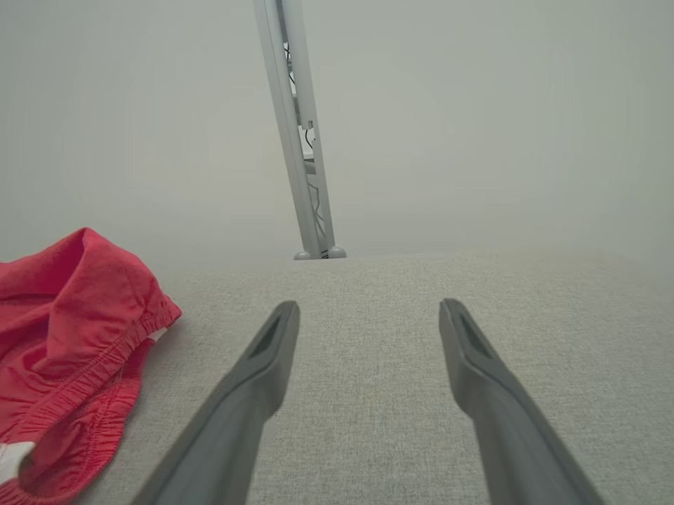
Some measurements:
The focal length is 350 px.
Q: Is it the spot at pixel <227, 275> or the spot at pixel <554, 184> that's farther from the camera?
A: The spot at pixel <554, 184> is more distant.
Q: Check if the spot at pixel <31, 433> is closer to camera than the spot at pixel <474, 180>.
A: yes
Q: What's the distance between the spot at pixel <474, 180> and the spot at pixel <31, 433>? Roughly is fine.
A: I get 69 cm.
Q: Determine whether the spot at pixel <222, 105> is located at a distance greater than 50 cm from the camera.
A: yes
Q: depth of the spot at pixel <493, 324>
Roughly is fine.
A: About 29 cm.
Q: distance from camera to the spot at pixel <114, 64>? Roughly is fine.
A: I'd say 62 cm.
